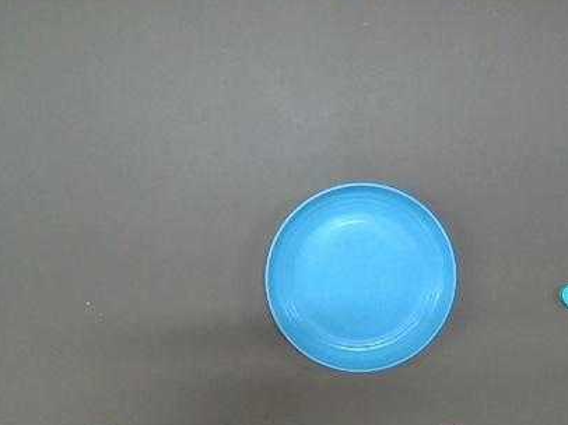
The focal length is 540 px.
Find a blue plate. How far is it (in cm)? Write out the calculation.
Position in the image: (361, 267)
Endpoints: (266, 277), (456, 277)
Size in pixels = 456 - 266 = 190 px
Actual size ≈ 19.7 cm
Depth = focal length · actual size / size in pixels = 540 · 19.7 / 190 = 56.0 cm
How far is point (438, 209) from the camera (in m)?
0.580
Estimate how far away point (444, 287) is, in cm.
56.8
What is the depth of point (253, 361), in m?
0.589
